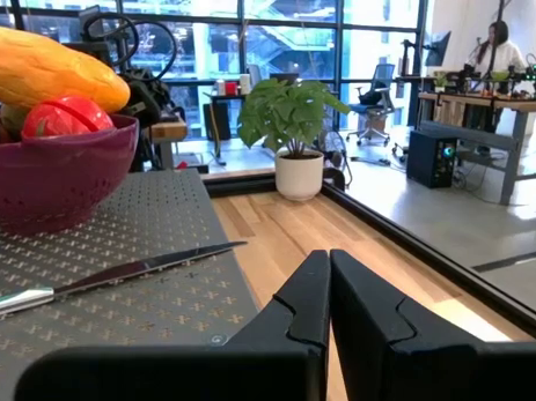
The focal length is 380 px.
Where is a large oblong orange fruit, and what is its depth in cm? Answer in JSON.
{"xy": [7, 64], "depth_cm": 23.7}
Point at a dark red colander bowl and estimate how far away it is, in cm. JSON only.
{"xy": [30, 185], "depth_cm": 22.5}
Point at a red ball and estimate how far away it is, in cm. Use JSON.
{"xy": [68, 116], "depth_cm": 23.5}
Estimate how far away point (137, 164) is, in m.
0.681
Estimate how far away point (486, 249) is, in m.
2.404
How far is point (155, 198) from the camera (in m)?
0.338
